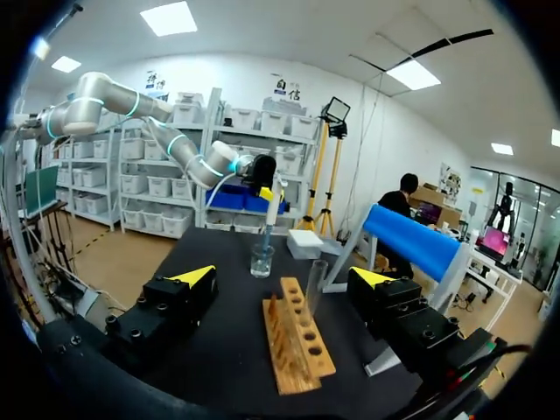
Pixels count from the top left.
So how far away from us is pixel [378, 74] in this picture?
1872 mm.
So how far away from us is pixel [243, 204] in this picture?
1935 mm.
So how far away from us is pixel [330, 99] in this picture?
2292 mm.
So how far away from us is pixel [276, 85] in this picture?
2133 mm.
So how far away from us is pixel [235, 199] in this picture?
1872 mm.
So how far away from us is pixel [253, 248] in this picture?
512 mm.
